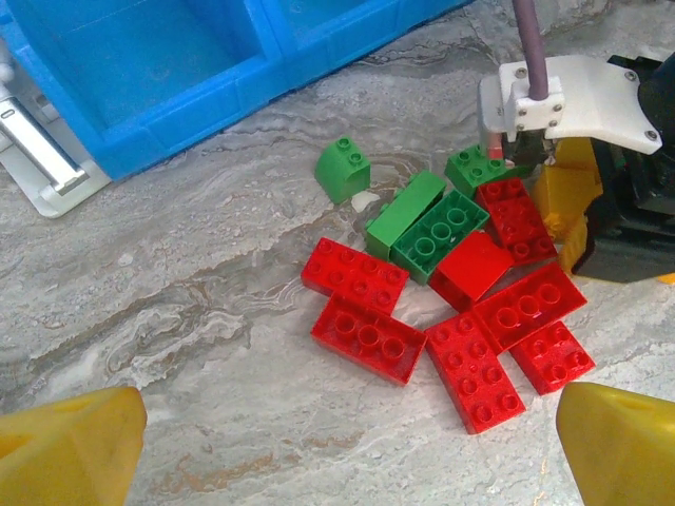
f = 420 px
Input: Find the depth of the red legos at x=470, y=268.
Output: 25.4 centimetres.
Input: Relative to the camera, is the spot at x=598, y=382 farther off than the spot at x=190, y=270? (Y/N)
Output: N.
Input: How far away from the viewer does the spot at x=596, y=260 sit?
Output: 22.2 centimetres, roughly.
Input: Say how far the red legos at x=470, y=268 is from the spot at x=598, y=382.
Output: Around 10.5 centimetres.
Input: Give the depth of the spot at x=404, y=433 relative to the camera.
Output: 24.3 centimetres or so.
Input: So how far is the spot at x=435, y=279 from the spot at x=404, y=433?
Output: Just about 9.6 centimetres.
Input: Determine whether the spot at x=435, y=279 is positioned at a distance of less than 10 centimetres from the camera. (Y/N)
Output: N.
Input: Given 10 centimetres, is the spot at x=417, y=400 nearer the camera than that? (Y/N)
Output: N.
